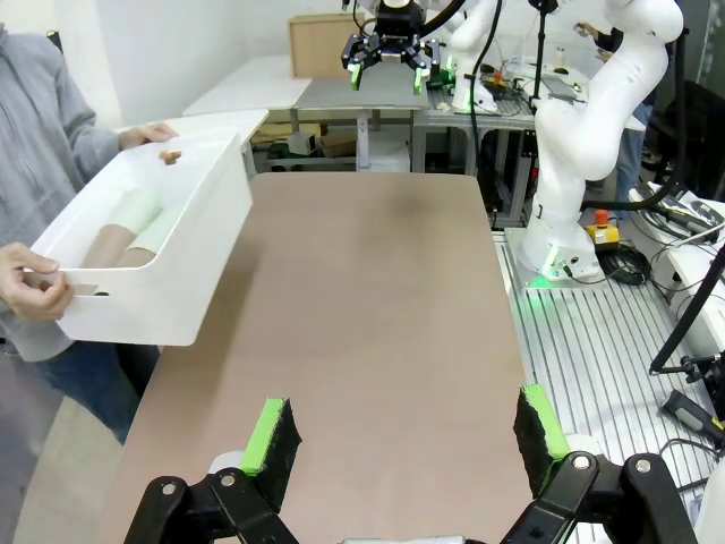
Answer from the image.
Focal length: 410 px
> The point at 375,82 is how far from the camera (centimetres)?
It's roughly 206.6 centimetres from the lens.
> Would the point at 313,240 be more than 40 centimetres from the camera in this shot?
yes
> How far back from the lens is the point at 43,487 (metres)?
Estimated at 1.220 metres.
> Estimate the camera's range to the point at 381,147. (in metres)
Around 2.513 metres.
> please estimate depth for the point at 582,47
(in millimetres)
Its depth is about 2731 millimetres.
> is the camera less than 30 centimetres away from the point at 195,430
no
